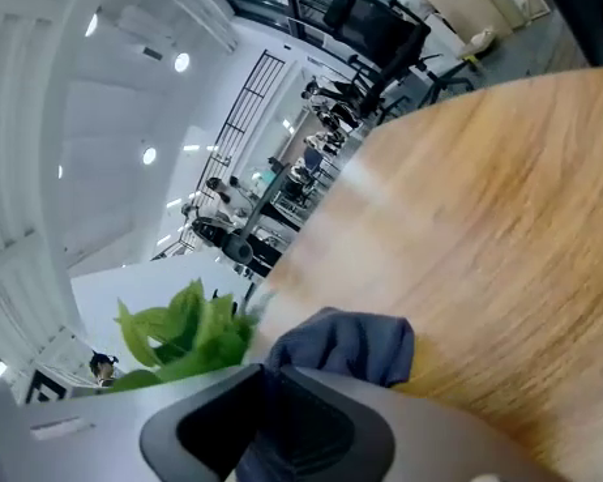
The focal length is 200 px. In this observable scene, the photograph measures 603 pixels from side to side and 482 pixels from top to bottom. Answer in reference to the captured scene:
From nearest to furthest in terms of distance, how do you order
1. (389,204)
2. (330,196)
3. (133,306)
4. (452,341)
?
(452,341) → (389,204) → (330,196) → (133,306)

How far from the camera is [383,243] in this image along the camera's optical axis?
0.243 metres

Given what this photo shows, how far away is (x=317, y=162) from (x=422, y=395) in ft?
14.124

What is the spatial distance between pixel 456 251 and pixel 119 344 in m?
3.583

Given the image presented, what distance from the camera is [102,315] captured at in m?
2.066

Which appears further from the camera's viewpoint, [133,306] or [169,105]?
[169,105]

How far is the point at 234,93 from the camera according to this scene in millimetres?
5275

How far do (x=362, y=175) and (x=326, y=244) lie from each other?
0.211 meters

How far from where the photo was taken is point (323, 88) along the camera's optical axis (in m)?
2.323

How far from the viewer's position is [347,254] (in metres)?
0.318

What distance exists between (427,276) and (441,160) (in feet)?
0.530

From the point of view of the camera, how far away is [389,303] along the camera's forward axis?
17.2 centimetres

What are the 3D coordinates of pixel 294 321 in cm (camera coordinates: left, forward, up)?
(1.1, 34.2, -14.8)

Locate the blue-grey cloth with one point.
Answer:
(349,344)

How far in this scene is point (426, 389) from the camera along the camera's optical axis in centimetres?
9.2

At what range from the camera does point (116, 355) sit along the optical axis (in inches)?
68.27

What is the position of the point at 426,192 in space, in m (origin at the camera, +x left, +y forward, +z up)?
(-0.146, 0.216, 0.059)

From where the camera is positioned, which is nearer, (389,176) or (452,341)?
(452,341)
